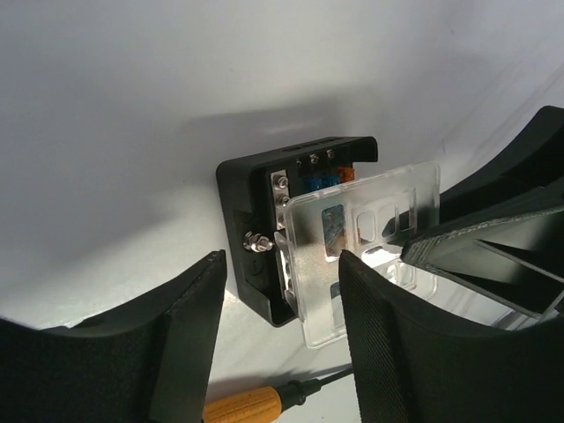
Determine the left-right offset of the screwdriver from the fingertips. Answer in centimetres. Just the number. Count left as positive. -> 0.5
